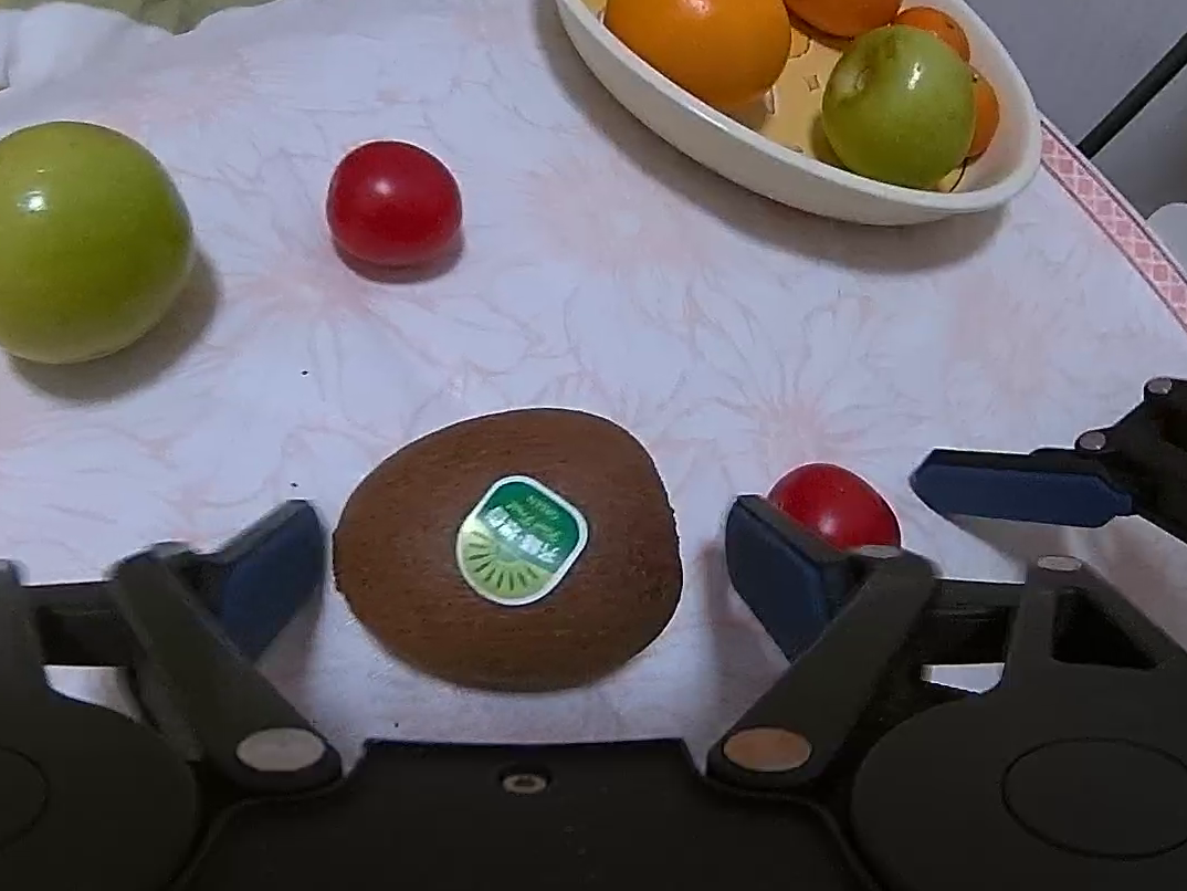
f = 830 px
Which word wrongly describes where the loose green apple @ (75, 242) is relative to the brown kiwi @ (510, 552), right or left?
Answer: Right
From the camera's view, which way should the loose green apple @ (75, 242) not be slid if it is meant to get closer to the brown kiwi @ (510, 552) sideways: right or left?
Answer: Left
If we cropped this photo down to only its left half, would the part of the white oval bowl @ (891, 203) still be in it?
Answer: No
